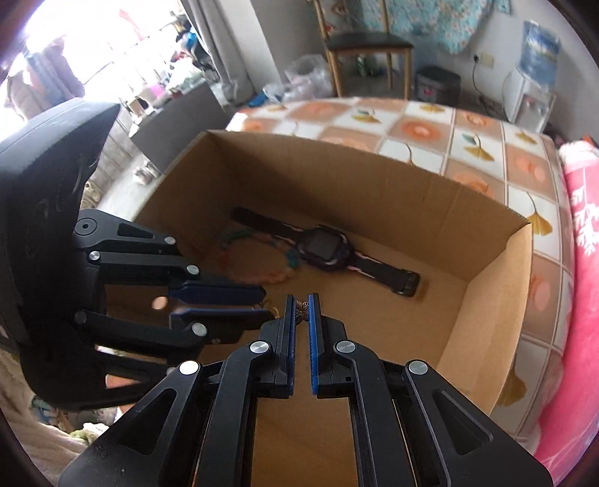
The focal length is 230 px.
excess range of the black watch at <325, 248> relative to the open cardboard box at <486, 299>: 9 centimeters
the spot at <325, 60> camera depth: 115 centimeters
distance from camera to the spot at <296, 191>: 23 centimeters
d(the black watch at <325, 248>, the open cardboard box at <486, 299>): 15 centimeters
depth of the spot at <486, 281>: 14 centimeters
the spot at <207, 182> depth value: 23 centimeters
range delta the spot at <198, 128> minus the spot at <262, 147>: 92 centimeters
the spot at <329, 267> range from camera: 21 centimeters
